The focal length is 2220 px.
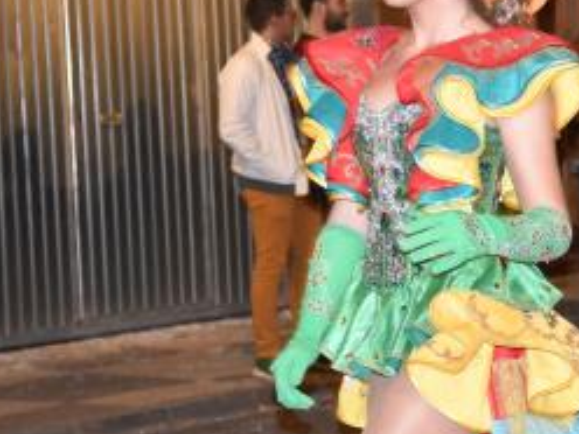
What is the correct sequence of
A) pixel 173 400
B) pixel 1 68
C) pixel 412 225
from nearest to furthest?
pixel 412 225 < pixel 173 400 < pixel 1 68

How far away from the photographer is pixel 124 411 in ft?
36.9

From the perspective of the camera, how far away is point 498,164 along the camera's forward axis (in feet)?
16.4

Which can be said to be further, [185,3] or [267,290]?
[185,3]

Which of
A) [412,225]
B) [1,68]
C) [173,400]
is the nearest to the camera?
[412,225]

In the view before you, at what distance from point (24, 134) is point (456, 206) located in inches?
358

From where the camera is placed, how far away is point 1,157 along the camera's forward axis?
13.7 meters

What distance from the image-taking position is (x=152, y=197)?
14460mm

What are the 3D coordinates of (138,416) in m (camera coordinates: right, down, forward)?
(-0.75, 0.99, 11.18)

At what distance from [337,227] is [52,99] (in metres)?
8.99

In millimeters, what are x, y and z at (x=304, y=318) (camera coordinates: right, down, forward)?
(36, 236, 5194)

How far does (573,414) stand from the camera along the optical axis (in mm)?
4918

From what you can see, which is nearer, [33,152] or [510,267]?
[510,267]

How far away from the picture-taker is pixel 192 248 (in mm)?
14700

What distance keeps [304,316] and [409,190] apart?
0.41 meters

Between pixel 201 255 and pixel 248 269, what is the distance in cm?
42

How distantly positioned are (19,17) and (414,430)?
9.35 meters

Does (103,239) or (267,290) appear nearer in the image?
(267,290)

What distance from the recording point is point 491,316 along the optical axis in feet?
15.8

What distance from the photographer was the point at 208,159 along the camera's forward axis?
14.7 metres

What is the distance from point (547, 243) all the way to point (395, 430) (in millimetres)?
518

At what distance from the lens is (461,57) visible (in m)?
4.95

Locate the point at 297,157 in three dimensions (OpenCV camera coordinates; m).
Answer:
(0.04, -0.32, 11.99)
